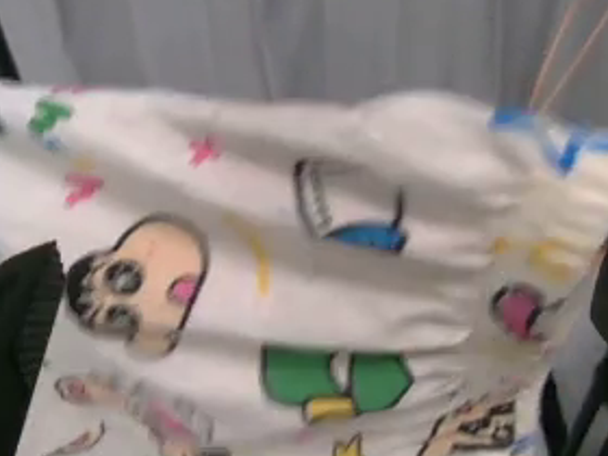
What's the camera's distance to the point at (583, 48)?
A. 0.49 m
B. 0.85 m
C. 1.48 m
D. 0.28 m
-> C
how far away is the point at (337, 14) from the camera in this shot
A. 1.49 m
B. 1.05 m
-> A
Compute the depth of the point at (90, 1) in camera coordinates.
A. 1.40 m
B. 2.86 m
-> A
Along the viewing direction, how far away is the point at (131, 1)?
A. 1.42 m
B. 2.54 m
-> A
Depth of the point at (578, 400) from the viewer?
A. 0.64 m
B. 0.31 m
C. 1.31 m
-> C
